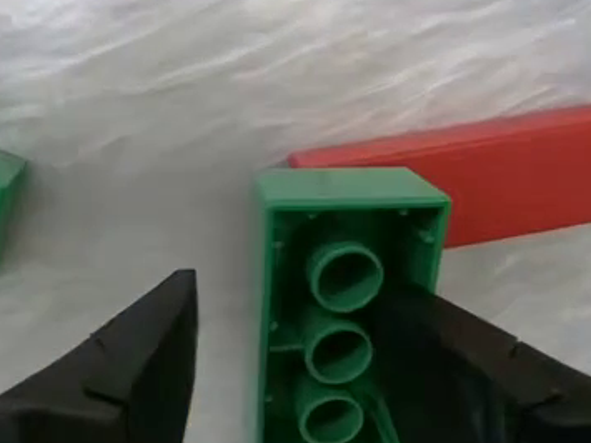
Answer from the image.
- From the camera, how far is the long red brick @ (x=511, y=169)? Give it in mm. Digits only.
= 124
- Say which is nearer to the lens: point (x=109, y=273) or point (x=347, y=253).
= point (x=347, y=253)
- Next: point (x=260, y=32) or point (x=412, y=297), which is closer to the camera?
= point (x=412, y=297)
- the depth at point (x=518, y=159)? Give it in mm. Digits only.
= 124
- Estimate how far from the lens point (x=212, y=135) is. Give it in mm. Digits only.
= 124
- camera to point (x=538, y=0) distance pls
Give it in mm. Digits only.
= 129
